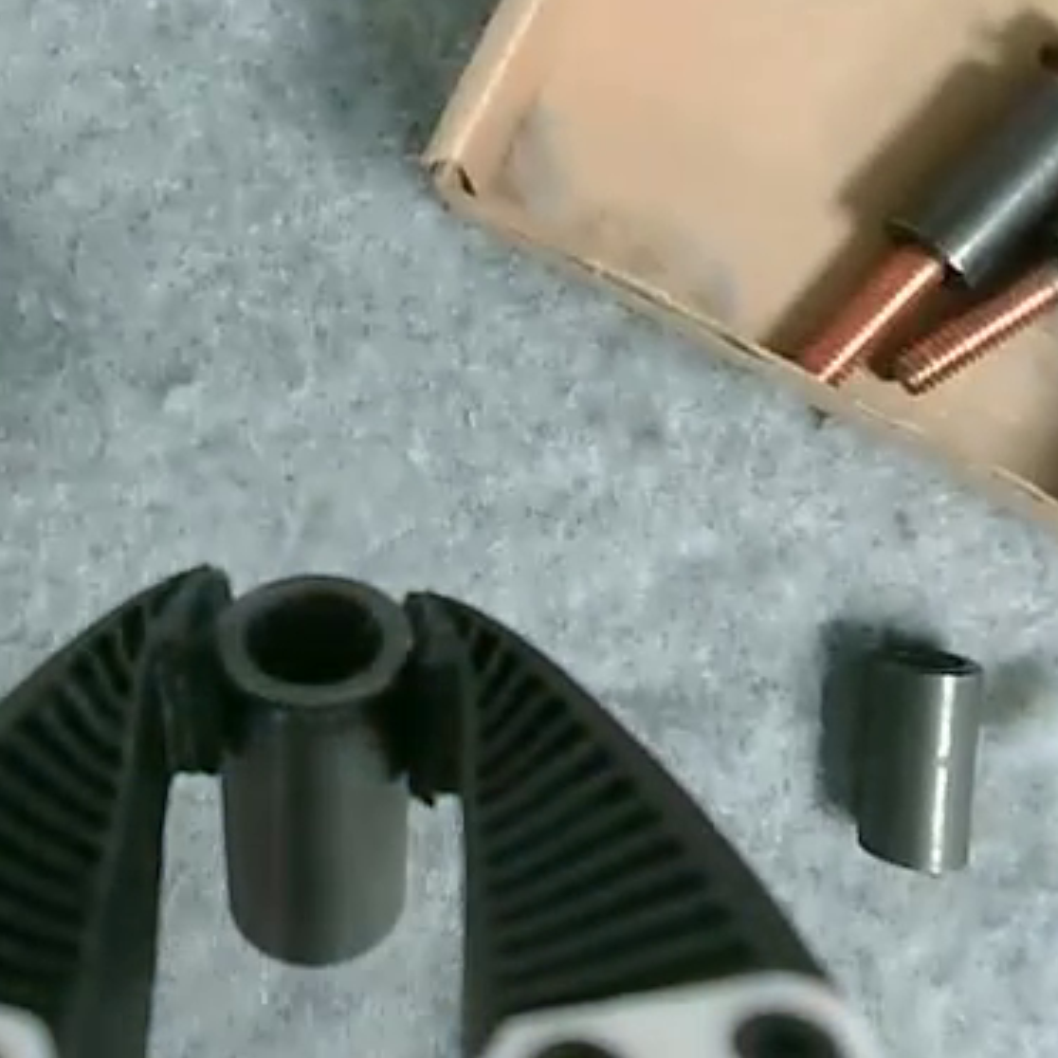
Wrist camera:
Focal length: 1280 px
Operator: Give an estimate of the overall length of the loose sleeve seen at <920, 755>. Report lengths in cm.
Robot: 3.7
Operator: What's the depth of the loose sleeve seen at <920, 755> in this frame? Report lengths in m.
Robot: 0.214
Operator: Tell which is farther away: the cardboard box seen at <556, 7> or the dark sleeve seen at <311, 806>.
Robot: cardboard box
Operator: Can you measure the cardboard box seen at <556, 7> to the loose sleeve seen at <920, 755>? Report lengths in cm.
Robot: 13.6
